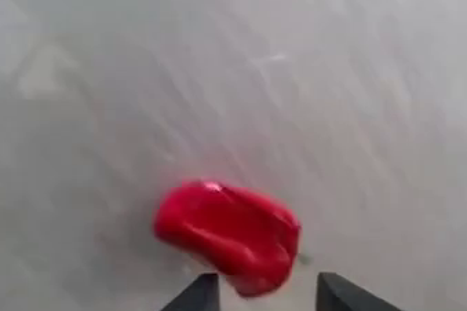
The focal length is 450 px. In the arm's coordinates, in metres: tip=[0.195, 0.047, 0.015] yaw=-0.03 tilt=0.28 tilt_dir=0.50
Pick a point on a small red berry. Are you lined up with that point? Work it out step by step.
Small red berry: pixel (229, 236)
Spot straight below the gripper: (272, 283)
Offset right in the picture ≈ -0.010 m
Offset up in the picture ≈ 0.013 m
Picture right, in the arm's axes = (cos(yaw), sin(yaw)) = (cos(-0.03), sin(-0.03)) = (1.000, -0.030)
Picture up, in the arm's axes = (-sin(yaw), cos(yaw)) = (0.030, 1.000)
Move = offset right × picture right + offset up × picture up = -0.010 × (1.000, -0.030) + 0.013 × (0.030, 1.000) = (-0.010, 0.013) m
Goal = tip + move = (0.195, 0.047) + (-0.010, 0.013) = (0.185, 0.060) m
Distance to move = √((-0.010)² + 0.013²) = 0.016 m
Lined up (within 0.02 m)? 0.016 < 0.02, so yes
